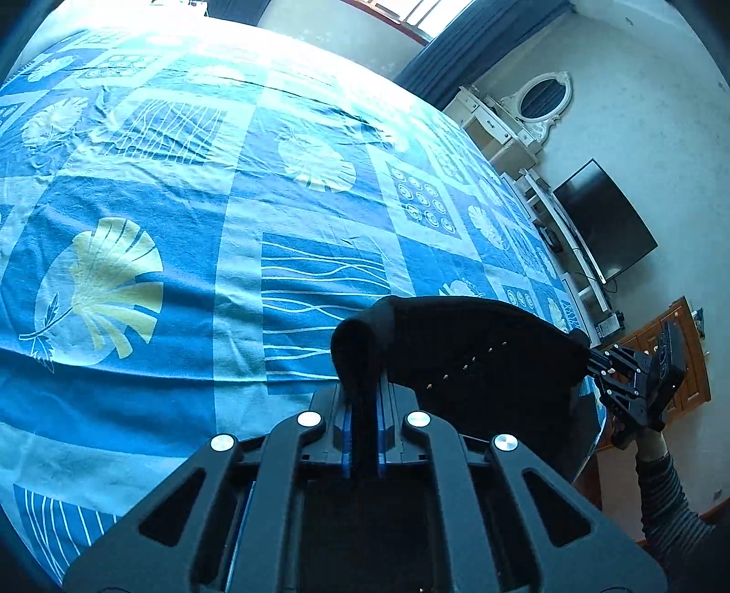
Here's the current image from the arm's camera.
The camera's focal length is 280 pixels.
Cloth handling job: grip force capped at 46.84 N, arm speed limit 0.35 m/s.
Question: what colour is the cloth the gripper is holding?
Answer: Black

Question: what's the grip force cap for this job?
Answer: 46.84 N

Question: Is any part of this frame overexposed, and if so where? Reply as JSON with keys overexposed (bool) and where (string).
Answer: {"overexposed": true, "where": "far end of the bed, near the window"}

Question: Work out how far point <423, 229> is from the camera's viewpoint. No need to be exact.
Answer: 18 in

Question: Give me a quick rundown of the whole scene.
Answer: It's a bedroom seen through a wide-angle camera, with a blue leaf-patterned sheet covering the bed. A gripper in front is holding a black piece of fabric with a row of small shiny dots, and a second gripper on the right, by a person's arm in a striped sleeve, is at the other end of it. A TV, an oval mirror and some furniture are along the wall behind.

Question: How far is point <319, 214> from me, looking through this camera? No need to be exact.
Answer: 13 in

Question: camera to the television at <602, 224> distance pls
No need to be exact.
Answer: 55 in

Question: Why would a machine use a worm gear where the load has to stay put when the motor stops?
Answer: Many worm gears are self-locking, so the load can't easily drive the worm backwards.

